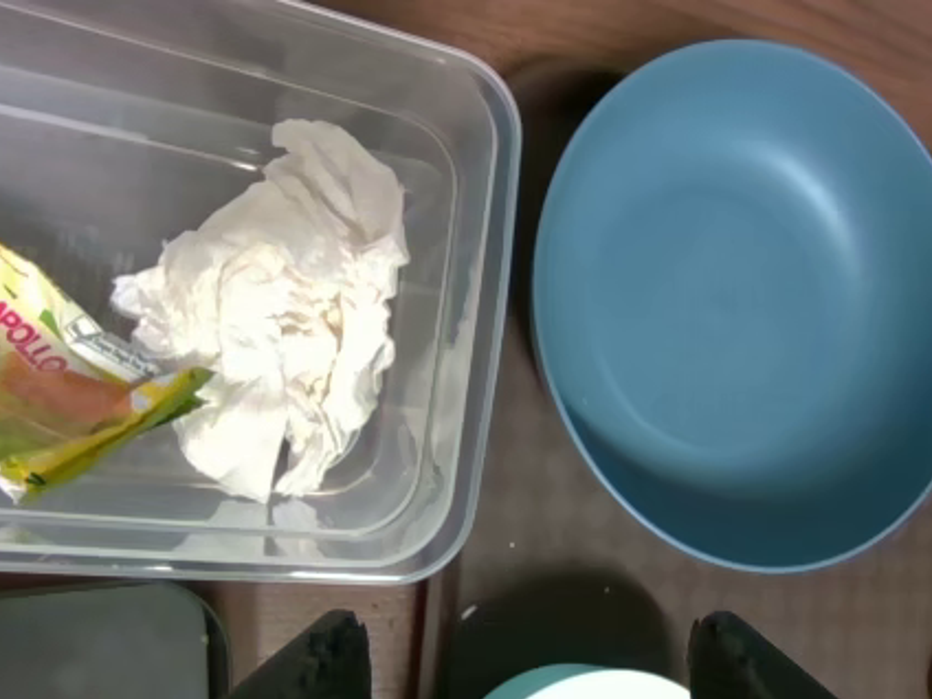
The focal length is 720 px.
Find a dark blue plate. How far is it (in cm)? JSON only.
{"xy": [757, 300], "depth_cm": 32.1}
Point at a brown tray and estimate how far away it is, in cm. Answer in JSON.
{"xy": [568, 590], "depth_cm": 28.7}
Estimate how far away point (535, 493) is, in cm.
28.5
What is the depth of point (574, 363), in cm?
28.7
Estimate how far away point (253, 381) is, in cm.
20.8
